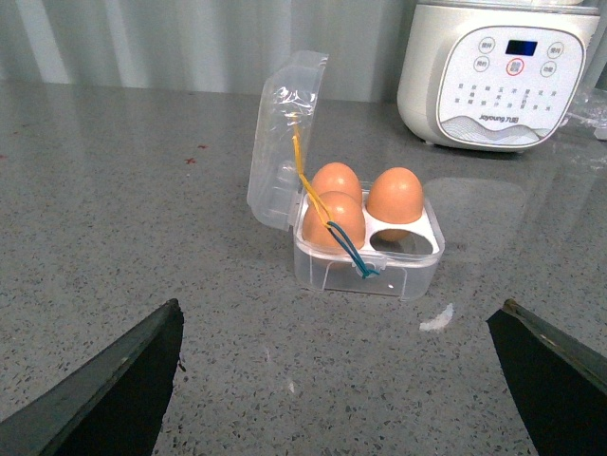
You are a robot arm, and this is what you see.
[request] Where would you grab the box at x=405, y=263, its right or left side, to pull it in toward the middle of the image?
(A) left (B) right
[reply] A
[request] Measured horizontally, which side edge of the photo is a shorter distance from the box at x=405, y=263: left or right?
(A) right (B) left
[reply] A
